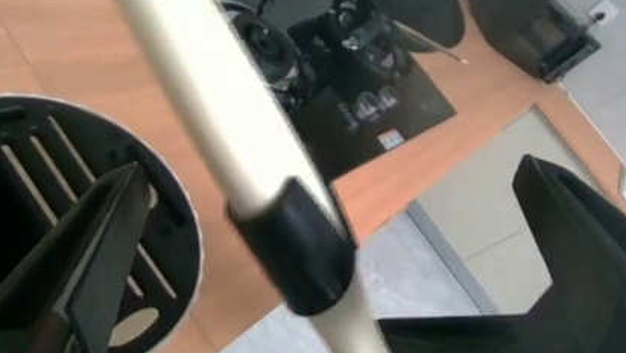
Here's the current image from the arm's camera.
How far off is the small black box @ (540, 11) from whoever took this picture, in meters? Roughly 1.592 m.
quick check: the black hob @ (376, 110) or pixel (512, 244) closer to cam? The black hob @ (376, 110).
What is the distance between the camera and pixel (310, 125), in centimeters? It's 75.2 cm away.
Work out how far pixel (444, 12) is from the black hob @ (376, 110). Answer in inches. ~12.6 in
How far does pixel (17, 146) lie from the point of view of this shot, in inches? I'd estimate 8.3 in.
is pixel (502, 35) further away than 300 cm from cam No.
